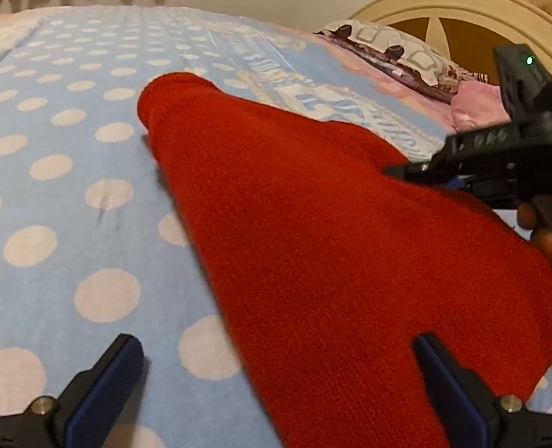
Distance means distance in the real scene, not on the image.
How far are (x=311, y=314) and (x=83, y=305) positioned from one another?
0.095 metres

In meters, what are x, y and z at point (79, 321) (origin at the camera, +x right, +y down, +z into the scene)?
(-0.081, 0.039, 0.110)

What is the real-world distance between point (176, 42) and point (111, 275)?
48.2cm

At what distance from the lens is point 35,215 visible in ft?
0.461

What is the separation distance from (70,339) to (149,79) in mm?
296

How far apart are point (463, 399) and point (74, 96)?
350 mm

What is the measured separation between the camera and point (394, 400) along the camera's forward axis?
8.5 centimetres

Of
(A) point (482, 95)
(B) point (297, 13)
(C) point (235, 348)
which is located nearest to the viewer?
(C) point (235, 348)

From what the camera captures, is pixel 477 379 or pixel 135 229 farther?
pixel 135 229

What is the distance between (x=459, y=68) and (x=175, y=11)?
0.959m

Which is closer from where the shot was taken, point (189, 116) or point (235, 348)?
point (235, 348)

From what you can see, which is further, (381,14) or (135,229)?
(381,14)

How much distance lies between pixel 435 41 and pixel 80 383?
1.473 meters

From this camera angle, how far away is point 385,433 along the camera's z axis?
79 mm

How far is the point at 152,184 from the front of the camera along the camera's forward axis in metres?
0.187

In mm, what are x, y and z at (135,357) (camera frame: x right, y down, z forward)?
(-50, 46, 97)

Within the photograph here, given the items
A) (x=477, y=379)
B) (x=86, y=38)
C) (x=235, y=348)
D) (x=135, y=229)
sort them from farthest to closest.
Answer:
(x=86, y=38)
(x=135, y=229)
(x=235, y=348)
(x=477, y=379)

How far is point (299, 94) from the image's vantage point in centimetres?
40.0

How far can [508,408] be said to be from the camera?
0.058m

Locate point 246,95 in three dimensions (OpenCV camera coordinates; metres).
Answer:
(-0.032, -0.141, 0.332)

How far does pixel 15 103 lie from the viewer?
215mm

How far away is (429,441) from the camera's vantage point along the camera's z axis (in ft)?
0.238

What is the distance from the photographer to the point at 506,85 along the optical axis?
173mm
